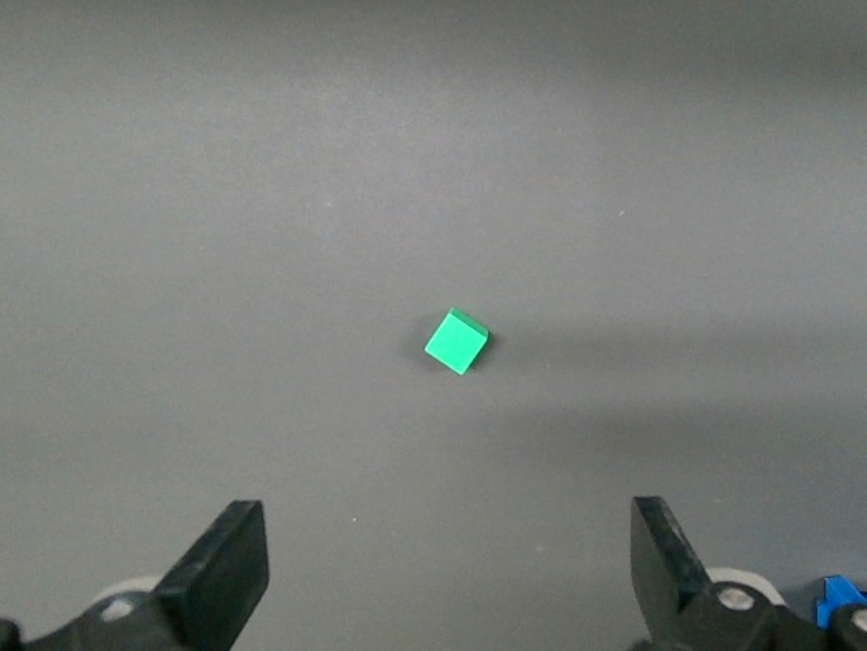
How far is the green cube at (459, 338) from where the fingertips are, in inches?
13.5 in
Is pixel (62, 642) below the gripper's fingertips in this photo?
yes
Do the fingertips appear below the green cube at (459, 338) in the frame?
yes
